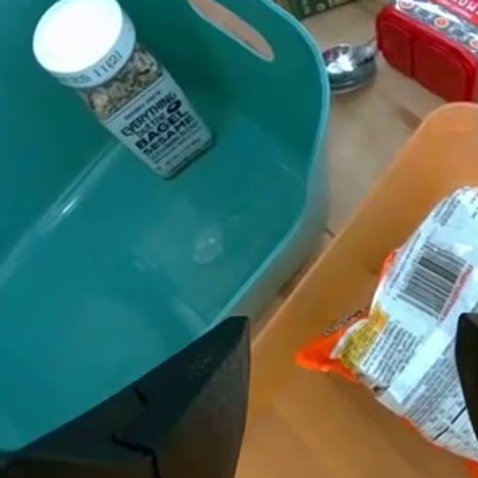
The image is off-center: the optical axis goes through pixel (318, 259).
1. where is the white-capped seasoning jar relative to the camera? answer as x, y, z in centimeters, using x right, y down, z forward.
-9.3, -7.9, 24.8
